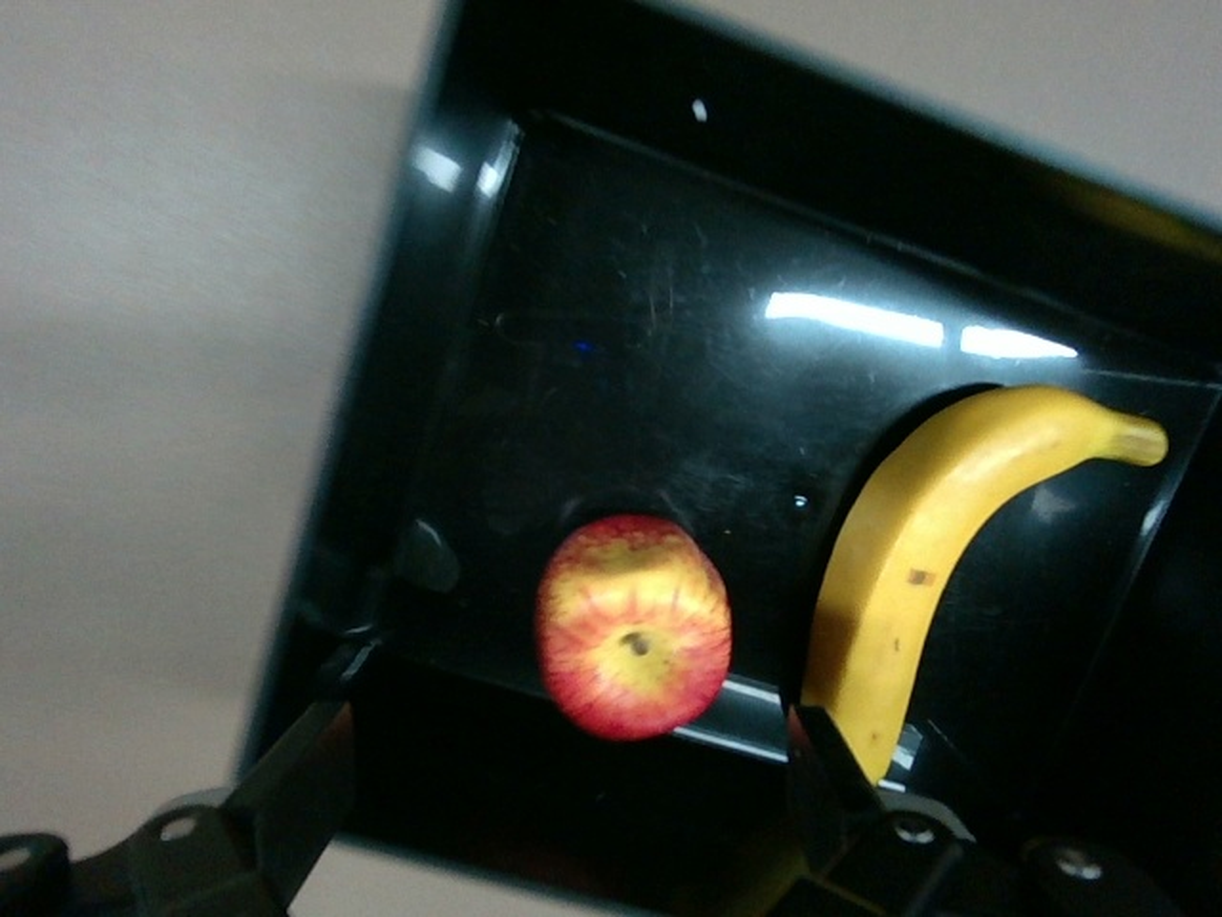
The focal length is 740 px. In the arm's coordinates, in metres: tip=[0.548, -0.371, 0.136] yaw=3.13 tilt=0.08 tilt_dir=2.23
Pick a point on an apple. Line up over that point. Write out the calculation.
Apple: at (634, 610)
Where the gripper would land: (573, 623)
Gap right in the picture: about 0.020 m
Gap up in the picture: about 0.004 m
Picture right, in the arm's axes = (cos(yaw), sin(yaw)) = (cos(3.13), sin(3.13)) = (-1.000, 0.012)
Picture up, in the arm's axes = (-sin(yaw), cos(yaw)) = (-0.012, -1.000)
Move = gap right * picture right + gap up * picture up = 0.020 * (-1.000, 0.012) + 0.004 * (-0.012, -1.000) = (-0.020, -0.004) m
Goal = tip + move = (0.548, -0.371) + (-0.020, -0.004) = (0.528, -0.375) m
Length of the move = sqrt((-0.020)^2 + (-0.004)^2) = 0.02040 m
Lined up to begin with (within 0.02 m)? 0.02040 >= 0.02, so no
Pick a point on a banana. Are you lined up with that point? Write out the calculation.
Banana: at (999, 440)
Where the gripper would land: (573, 623)
Gap right in the picture: about 0.154 m
Gap up in the picture: about 0.054 m
Picture right, in the arm's axes = (cos(yaw), sin(yaw)) = (cos(3.13), sin(3.13)) = (-1.000, 0.012)
Picture up, in the arm's axes = (-sin(yaw), cos(yaw)) = (-0.012, -1.000)
Move = gap right * picture right + gap up * picture up = 0.154 * (-1.000, 0.012) + 0.054 * (-0.012, -1.000) = (-0.155, -0.052) m
Goal = tip + move = (0.548, -0.371) + (-0.155, -0.052) = (0.393, -0.423) m
Length of the move = sqrt((-0.155)^2 + (-0.052)^2) = 0.163 m
Lined up (within 0.02 m)? 0.163 >= 0.02, so no
